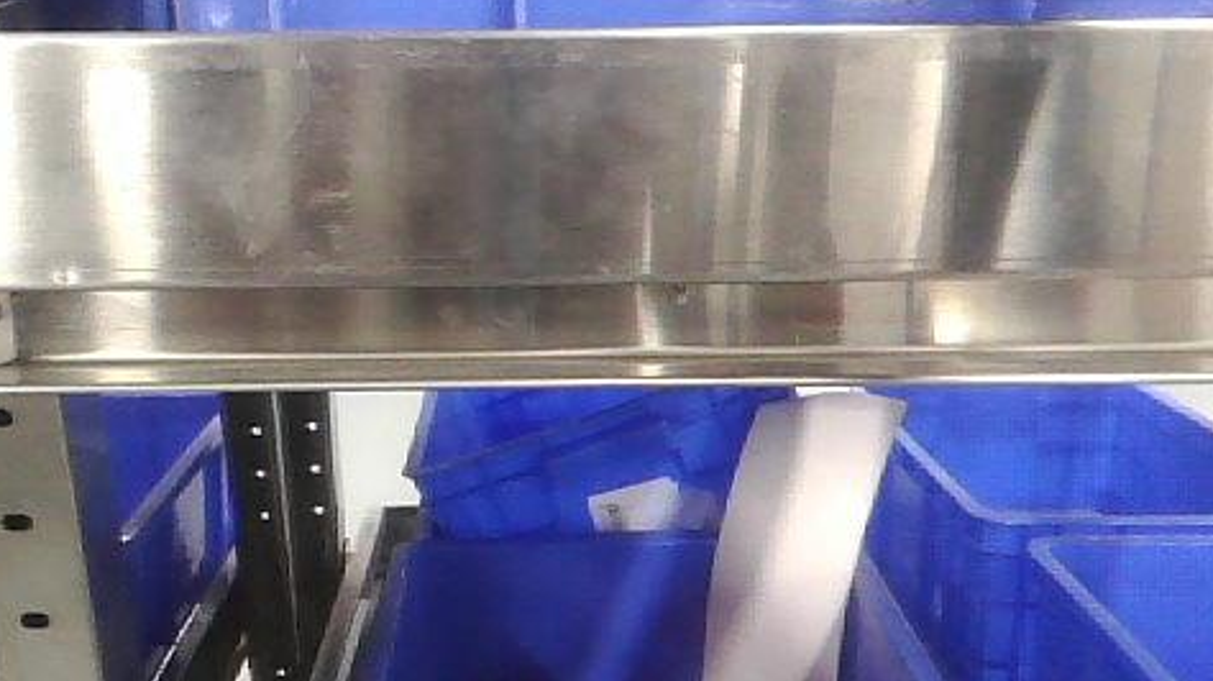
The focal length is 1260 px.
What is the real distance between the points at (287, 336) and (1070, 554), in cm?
79.2
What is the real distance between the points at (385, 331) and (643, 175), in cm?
9.7
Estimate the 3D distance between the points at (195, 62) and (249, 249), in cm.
5.2
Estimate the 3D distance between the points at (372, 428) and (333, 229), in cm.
182.5
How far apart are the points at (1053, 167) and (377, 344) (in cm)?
20.1
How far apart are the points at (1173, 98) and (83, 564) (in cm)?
44.7
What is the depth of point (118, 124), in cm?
34.3
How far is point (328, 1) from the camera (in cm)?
34.8
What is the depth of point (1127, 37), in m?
0.338
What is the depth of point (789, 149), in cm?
34.3
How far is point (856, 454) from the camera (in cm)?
92.2
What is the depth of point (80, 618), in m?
0.555
